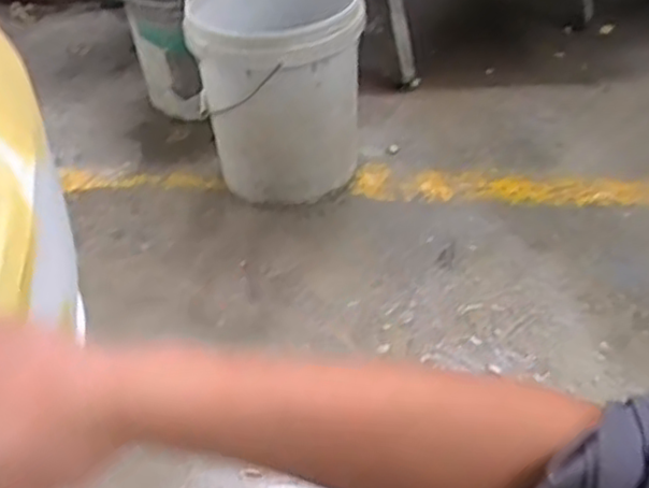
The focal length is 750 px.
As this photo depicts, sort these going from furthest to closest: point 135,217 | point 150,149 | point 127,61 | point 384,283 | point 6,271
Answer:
1. point 127,61
2. point 150,149
3. point 135,217
4. point 384,283
5. point 6,271

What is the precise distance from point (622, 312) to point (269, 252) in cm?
60.3

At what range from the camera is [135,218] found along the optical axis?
1.482 meters

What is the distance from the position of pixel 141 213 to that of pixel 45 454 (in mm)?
1215

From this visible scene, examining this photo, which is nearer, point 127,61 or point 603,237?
point 603,237

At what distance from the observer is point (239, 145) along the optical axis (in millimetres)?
1395

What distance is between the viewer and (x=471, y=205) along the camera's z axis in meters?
1.404

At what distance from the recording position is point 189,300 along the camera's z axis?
4.207 ft

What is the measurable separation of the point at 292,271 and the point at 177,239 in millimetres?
241

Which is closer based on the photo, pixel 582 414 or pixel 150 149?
pixel 582 414

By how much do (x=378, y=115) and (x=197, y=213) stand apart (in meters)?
0.473

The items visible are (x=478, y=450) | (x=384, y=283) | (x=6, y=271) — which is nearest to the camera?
(x=478, y=450)

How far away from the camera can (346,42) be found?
1277mm

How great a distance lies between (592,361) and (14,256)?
913mm

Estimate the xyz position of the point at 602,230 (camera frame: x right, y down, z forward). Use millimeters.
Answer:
(501, -25, 1369)

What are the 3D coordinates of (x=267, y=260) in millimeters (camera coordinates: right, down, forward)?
(-105, 30, 1355)

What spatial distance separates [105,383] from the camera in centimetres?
33.0

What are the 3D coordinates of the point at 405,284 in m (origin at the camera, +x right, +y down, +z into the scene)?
(0.139, 0.069, 1.289)

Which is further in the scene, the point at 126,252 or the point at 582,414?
the point at 126,252

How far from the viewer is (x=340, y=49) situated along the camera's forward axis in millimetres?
1276

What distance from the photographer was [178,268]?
4.429 feet

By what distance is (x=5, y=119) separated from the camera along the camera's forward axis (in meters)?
0.515

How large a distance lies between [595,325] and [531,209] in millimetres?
316
